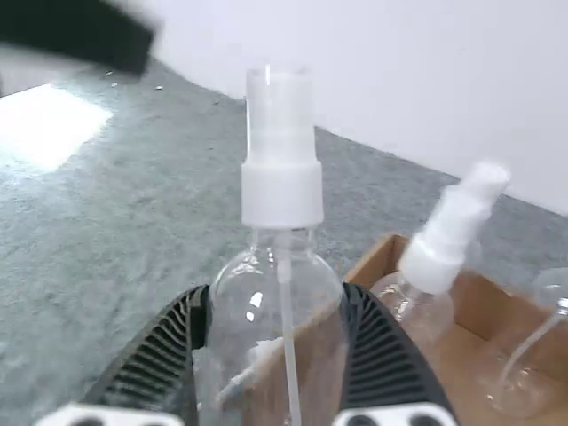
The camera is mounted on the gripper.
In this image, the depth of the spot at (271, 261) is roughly 10.9 cm.
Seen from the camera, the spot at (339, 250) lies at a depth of 43.4 cm.
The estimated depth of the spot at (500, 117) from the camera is 50.6 cm.
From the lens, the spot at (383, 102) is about 57.8 cm away.
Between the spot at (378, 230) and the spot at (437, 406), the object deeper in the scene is the spot at (378, 230).
